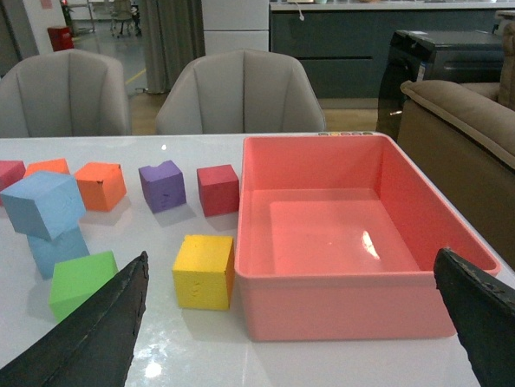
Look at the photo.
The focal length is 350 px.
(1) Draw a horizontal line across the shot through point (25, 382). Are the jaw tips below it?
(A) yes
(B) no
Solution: B
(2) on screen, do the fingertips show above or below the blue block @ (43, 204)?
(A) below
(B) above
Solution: A
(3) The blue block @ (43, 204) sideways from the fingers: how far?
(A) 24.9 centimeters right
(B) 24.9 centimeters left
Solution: B
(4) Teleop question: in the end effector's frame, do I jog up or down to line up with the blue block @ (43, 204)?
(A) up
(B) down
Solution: B
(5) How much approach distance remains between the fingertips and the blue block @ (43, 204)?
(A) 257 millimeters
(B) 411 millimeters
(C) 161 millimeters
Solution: A
